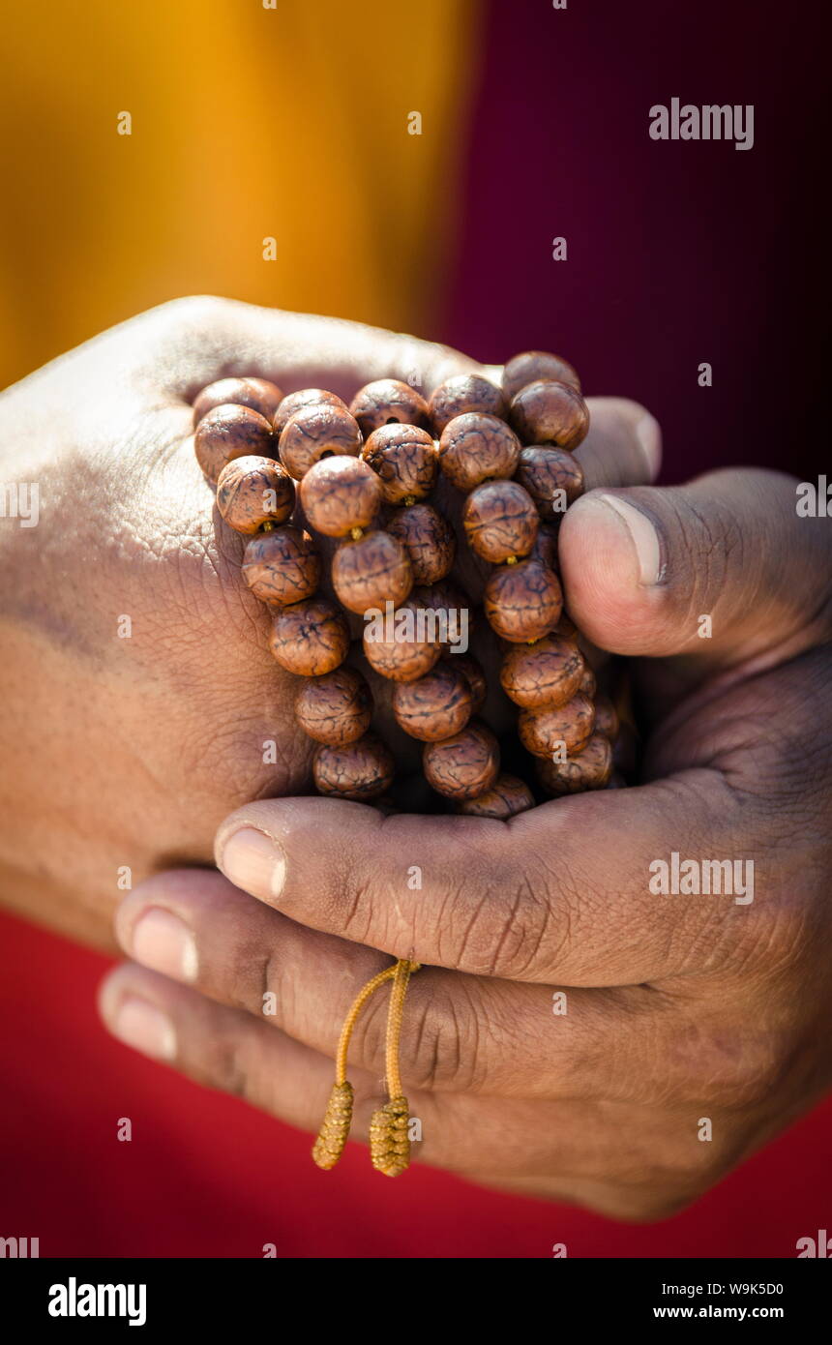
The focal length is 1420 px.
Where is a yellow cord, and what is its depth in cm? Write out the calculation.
Position in the image: (341, 1090)
Edges: (373, 1165), (401, 958)
Size in the image = sqrt((401 - 373)^2 + (1165 - 958)^2) = 209 px
Actual size ≈ 4.4 cm
Distance from the camera = focal length * actual size / size in the image = 1420 * 4.4 / 209 = 29.9 cm
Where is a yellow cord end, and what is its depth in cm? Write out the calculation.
Position in the image: (334, 1127)
Edges: (324, 1169), (345, 1082)
Size in the image = sqrt((345 - 324)^2 + (1169 - 1082)^2) = 89 px
Actual size ≈ 1.9 cm
Distance from the camera = focal length * actual size / size in the image = 1420 * 1.9 / 89 = 30.3 cm
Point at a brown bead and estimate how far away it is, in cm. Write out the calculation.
Position in the image: (238, 396)
Edges: (193, 403), (282, 393)
Size in the image = sqrt((282 - 193)^2 + (403 - 393)^2) = 90 px
Actual size ≈ 2.0 cm
Distance from the camera = focal length * actual size / size in the image = 1420 * 2.0 / 90 = 31.6 cm
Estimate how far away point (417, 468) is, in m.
0.291
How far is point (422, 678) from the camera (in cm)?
29.3
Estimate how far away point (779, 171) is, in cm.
44.0
